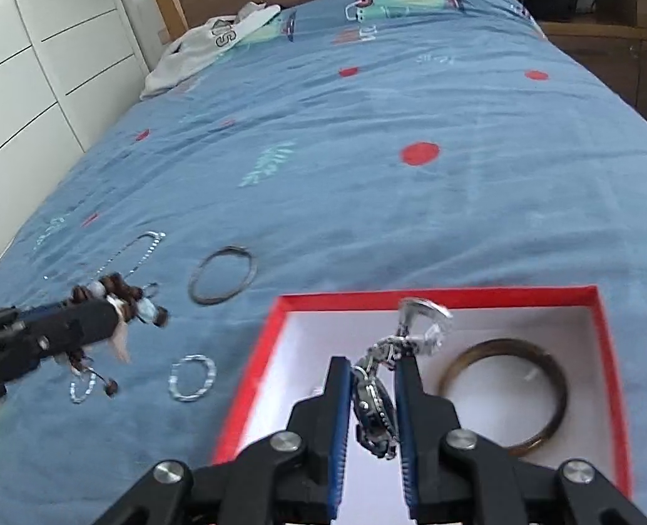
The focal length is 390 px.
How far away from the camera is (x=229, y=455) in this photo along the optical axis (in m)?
0.193

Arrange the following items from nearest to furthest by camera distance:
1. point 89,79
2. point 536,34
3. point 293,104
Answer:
point 293,104
point 536,34
point 89,79

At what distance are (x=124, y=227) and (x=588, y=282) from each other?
55.2 centimetres

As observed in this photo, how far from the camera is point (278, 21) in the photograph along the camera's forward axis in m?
1.195

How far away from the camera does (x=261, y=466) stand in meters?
0.071

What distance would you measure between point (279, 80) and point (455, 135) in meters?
0.525

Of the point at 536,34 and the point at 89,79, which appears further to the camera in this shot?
the point at 89,79

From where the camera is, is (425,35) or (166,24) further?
(166,24)

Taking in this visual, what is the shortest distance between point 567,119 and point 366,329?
0.369m

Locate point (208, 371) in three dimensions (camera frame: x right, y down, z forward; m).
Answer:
(-0.088, 0.081, 0.273)

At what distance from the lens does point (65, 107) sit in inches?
50.90

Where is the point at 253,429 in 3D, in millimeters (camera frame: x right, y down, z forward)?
(-44, 99, 214)

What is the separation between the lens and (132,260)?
42.8 cm

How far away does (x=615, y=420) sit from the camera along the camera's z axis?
13.3 cm

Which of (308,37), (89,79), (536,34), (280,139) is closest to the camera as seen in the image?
(280,139)

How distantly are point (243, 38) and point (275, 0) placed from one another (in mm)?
412

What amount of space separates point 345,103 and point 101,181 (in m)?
0.540

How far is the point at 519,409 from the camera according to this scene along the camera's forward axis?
0.594 ft

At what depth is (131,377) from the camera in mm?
295

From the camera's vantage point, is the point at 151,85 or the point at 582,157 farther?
the point at 151,85

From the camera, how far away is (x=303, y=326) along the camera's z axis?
0.270 m

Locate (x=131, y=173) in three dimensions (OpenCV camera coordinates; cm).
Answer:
(-37.6, -17.0, 66.5)

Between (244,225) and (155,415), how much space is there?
21.4 cm
